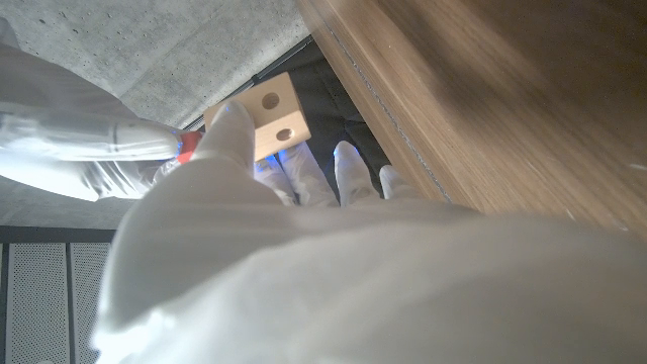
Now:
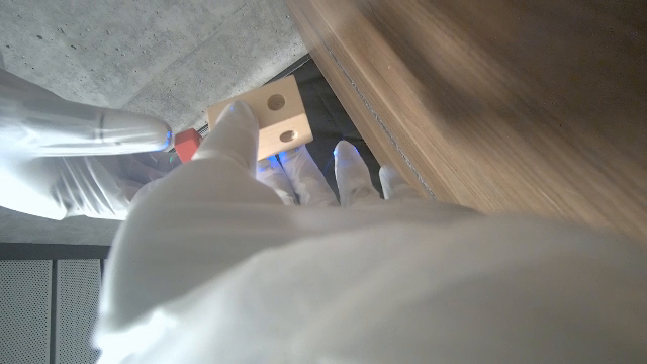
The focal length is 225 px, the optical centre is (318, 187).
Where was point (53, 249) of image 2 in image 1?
[63, 232]
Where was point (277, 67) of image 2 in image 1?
[279, 49]
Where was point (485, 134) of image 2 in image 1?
[478, 109]
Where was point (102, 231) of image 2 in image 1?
[111, 215]
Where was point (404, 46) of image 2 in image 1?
[403, 23]
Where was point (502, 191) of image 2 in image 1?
[493, 164]
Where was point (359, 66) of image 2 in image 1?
[361, 46]
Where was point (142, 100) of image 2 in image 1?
[145, 85]
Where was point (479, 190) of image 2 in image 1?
[473, 165]
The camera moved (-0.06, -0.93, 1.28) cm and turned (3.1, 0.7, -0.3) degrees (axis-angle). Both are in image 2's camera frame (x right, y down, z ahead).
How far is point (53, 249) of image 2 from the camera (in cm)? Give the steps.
Same point in image 1: (63, 232)
Lens distortion: small
Without the rotation = (63, 232) rotated by (-3.1, -0.7, 0.3) degrees = (53, 244)
Parallax in y = 244 - 249 = -5 px, too small to triangulate
Depth by eye: about 116.2 cm
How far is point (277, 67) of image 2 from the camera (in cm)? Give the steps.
Same point in image 1: (279, 49)
Lens distortion: small, but non-square pixels can throw off triangulation
Depth by eye: about 91.4 cm
